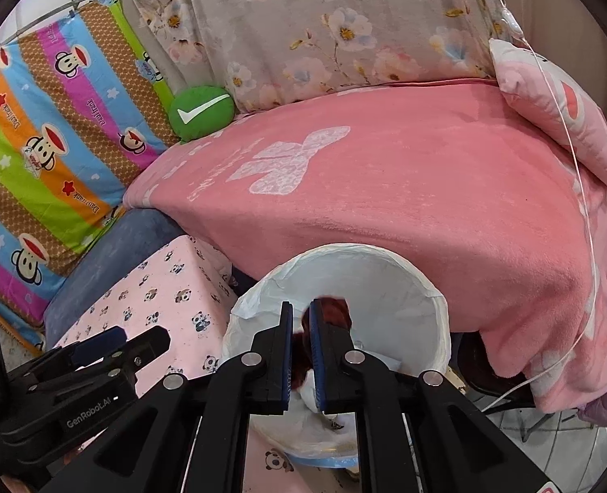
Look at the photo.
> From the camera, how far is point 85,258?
78.9 cm
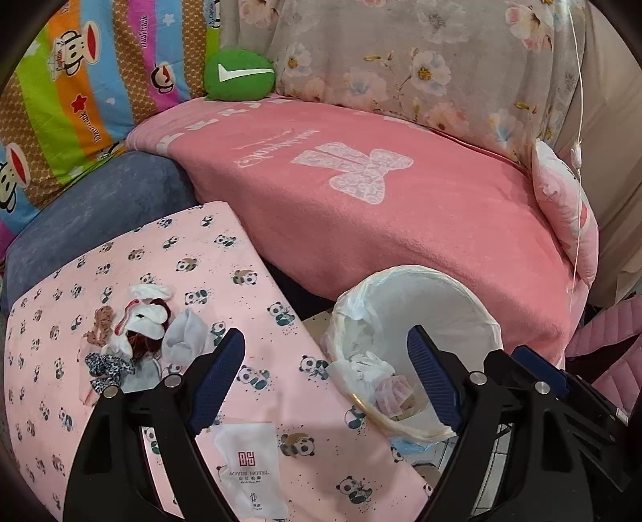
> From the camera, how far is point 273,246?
53.9 cm
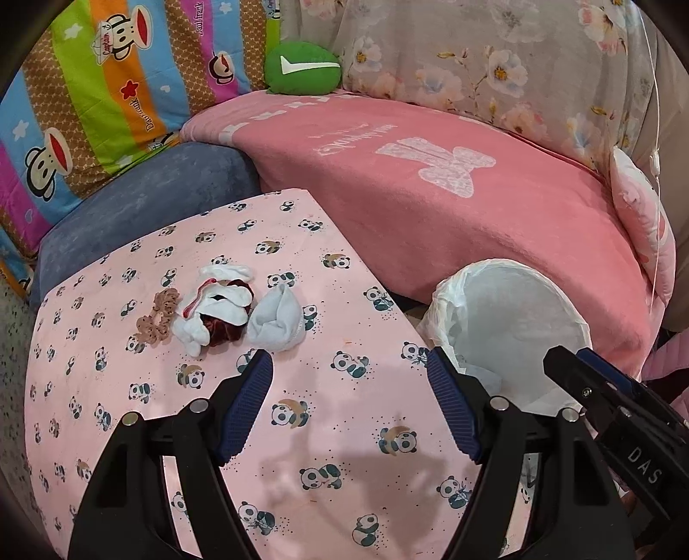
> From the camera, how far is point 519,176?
47.8 cm
